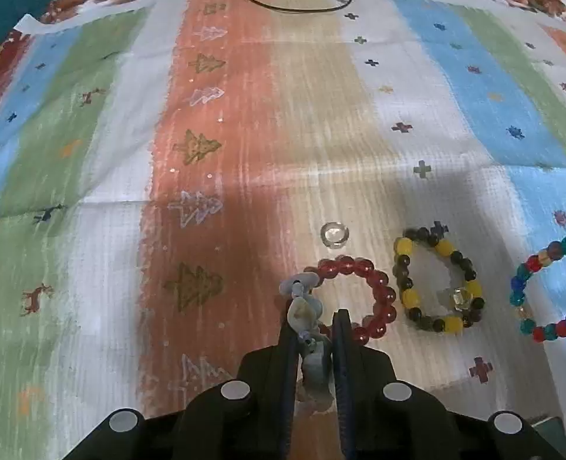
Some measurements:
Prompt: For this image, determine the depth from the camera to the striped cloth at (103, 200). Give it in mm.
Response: 283 millimeters, roughly.

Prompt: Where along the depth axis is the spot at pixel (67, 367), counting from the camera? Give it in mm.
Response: About 213 millimeters.

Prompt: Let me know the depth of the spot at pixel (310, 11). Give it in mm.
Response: 448 millimeters or so.

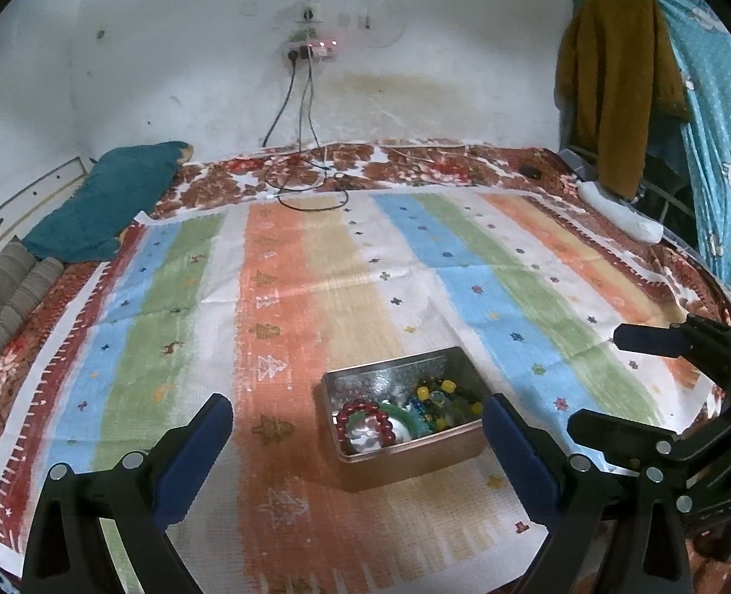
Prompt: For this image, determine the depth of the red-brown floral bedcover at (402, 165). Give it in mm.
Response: 995 millimeters, roughly.

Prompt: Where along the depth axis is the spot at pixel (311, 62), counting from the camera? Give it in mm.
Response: About 854 millimeters.

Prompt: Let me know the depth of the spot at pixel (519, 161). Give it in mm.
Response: 1095 millimeters or so.

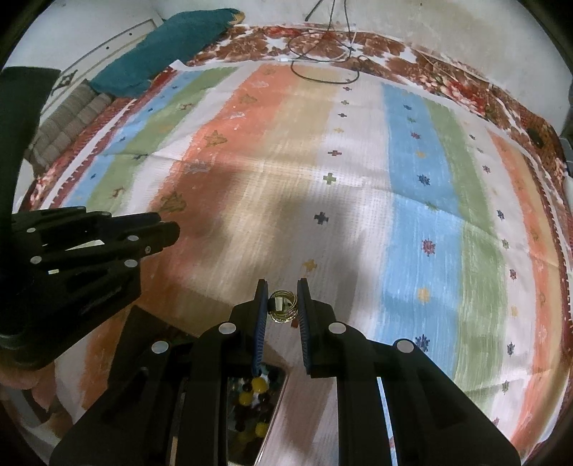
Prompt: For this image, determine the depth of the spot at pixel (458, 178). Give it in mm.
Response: 285 millimeters, roughly.

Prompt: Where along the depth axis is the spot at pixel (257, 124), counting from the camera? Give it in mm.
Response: About 344 millimeters.

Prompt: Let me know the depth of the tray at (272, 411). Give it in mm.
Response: 157 millimeters or so.

